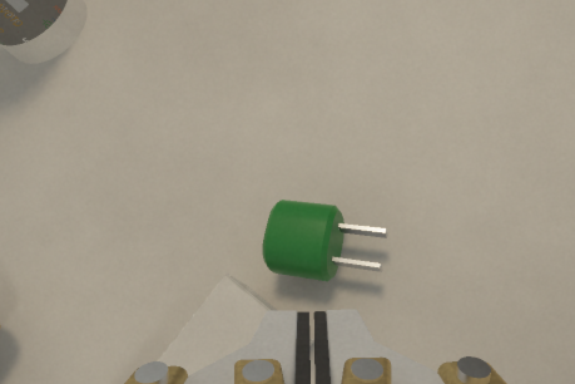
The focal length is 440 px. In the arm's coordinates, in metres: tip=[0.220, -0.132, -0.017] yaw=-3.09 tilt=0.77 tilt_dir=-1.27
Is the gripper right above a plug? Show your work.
Plug: pixel (311, 240)
Going straight down, the gripper lands at: (362, 372)
Offset right in the picture ~ -0.012 m
Offset up in the picture ~ 0.042 m
Picture right, in the arm's axes = (cos(yaw), sin(yaw)) = (cos(-3.09), sin(-3.09)) = (-0.999, -0.052)
Picture up, in the arm's axes = (-sin(yaw), cos(yaw)) = (0.052, -0.999)
Move = offset right * picture right + offset up * picture up = -0.012 * (-0.999, -0.052) + 0.042 * (0.052, -0.999) = (0.014, -0.041) m
Target = tip + move = (0.220, -0.132) + (0.014, -0.041) = (0.234, -0.173) m
Length of the move = sqrt(0.014**2 + (-0.041)**2) = 0.043 m
Lined up (within 0.02 m)? 0.043 >= 0.02, so no
